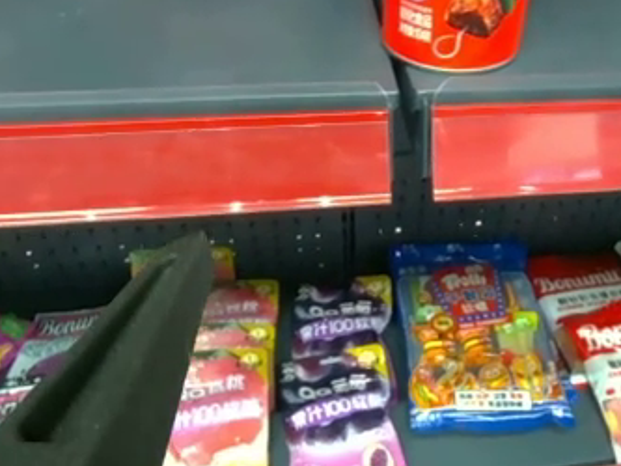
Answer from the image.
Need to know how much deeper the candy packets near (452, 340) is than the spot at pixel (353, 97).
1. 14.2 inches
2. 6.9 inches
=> 1
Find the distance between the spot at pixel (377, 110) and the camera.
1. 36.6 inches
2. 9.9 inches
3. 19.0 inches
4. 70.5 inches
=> 2
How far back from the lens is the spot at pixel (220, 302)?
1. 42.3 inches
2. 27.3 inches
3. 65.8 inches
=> 2
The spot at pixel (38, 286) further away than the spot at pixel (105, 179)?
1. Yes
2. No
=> 1
